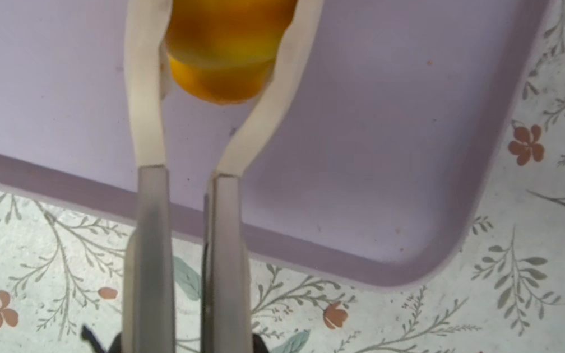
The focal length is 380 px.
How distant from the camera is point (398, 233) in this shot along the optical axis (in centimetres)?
19.4

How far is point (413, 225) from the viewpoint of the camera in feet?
0.64

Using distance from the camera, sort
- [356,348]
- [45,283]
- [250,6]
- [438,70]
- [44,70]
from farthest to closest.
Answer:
1. [356,348]
2. [438,70]
3. [45,283]
4. [44,70]
5. [250,6]

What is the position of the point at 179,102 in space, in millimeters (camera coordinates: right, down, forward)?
(-43, -28, 148)

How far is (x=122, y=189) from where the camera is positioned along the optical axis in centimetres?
14.7

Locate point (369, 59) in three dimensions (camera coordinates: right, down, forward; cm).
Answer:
(3.4, -4.7, 17.0)

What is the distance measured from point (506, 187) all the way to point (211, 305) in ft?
0.59

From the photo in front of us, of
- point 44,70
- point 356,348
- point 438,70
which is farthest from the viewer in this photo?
point 356,348

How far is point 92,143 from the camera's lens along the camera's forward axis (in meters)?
0.14

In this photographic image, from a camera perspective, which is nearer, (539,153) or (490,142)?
(490,142)

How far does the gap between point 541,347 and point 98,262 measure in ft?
0.74

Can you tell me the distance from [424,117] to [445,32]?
0.114ft

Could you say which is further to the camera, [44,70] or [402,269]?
[402,269]

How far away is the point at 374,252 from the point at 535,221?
0.271ft

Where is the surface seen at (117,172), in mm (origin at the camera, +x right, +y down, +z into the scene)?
(-69, -1, 146)

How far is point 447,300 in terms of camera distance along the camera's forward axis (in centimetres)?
21.4

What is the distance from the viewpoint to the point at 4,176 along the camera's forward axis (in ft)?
0.41

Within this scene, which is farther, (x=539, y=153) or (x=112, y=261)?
(x=539, y=153)

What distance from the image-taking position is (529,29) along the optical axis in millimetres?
183

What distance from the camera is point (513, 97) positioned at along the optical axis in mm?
181

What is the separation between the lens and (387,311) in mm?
205

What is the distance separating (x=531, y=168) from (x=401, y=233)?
7.0 centimetres

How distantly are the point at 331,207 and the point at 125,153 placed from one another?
9.3 cm
